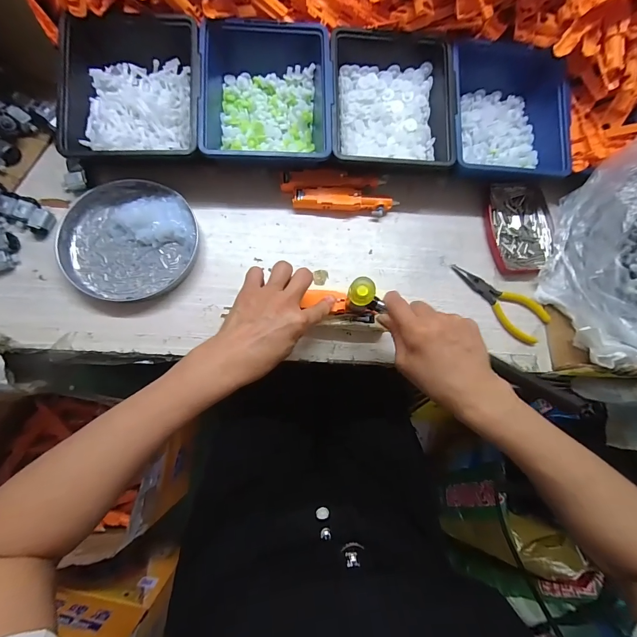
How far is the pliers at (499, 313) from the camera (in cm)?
40.2
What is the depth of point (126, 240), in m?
0.36
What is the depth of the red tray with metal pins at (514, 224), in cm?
41.8
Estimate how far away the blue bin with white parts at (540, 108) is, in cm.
41.6
